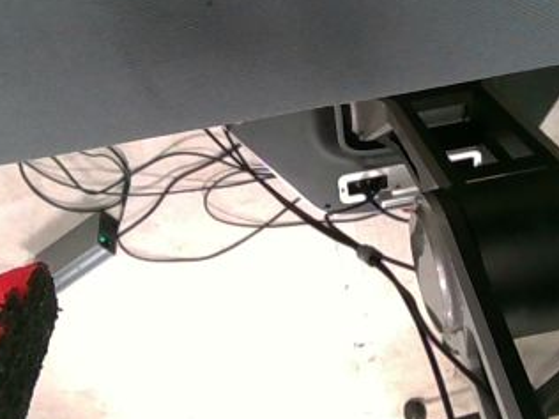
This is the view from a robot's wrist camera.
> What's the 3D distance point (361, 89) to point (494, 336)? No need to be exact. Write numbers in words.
twenty-nine centimetres
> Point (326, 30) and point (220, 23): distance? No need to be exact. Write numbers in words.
three centimetres
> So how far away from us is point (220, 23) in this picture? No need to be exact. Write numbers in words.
nineteen centimetres
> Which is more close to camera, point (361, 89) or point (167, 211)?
point (361, 89)
